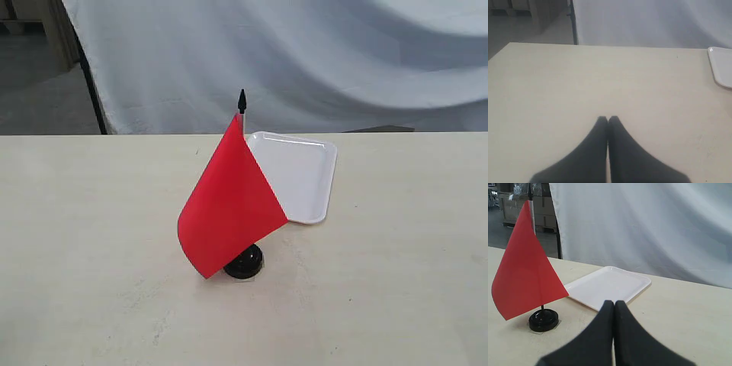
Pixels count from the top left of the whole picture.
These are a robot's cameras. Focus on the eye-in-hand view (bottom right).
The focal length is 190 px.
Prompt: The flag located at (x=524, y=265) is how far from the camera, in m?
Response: roughly 0.351 m

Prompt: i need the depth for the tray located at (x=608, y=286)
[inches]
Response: roughly 23.6 in

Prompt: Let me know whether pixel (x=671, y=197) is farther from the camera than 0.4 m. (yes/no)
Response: yes

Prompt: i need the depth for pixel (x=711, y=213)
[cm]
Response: roughly 102.6 cm

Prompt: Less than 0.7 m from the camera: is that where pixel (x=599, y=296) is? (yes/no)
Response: yes

